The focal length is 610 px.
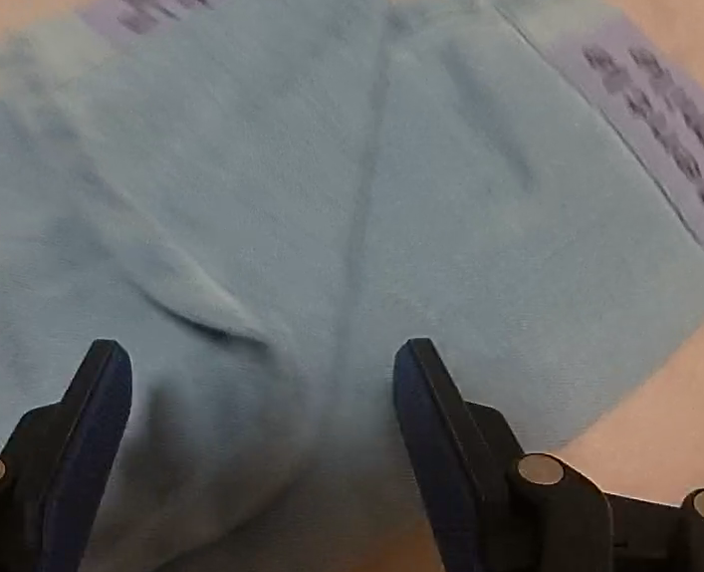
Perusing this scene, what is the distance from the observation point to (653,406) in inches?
6.66

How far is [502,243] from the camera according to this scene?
0.594ft

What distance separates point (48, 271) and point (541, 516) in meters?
0.13

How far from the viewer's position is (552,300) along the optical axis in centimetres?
17.6

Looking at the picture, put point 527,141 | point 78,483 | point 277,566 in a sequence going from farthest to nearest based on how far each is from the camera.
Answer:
point 527,141 → point 277,566 → point 78,483

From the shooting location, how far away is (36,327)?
139 millimetres

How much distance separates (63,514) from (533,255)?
14.7 cm

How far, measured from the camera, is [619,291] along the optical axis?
18.0 cm

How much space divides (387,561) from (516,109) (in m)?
0.15

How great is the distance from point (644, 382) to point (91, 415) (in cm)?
15.3

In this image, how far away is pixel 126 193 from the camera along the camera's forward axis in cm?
16.1

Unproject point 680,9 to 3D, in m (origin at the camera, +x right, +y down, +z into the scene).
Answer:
(0.156, -0.118, 0.233)

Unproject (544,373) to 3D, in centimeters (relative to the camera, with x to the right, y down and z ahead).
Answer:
(5.4, 2.6, 16.8)

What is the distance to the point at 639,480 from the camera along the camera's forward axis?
161 millimetres

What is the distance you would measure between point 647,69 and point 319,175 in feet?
0.46

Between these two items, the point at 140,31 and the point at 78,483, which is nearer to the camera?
the point at 78,483

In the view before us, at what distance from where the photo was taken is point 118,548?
135 mm

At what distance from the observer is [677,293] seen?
0.596ft

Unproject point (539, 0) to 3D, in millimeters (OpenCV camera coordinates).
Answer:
(80, -113, 225)

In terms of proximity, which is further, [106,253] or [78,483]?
[106,253]

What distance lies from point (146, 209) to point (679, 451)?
172mm

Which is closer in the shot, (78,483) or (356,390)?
(78,483)

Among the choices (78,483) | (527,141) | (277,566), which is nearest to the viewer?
(78,483)
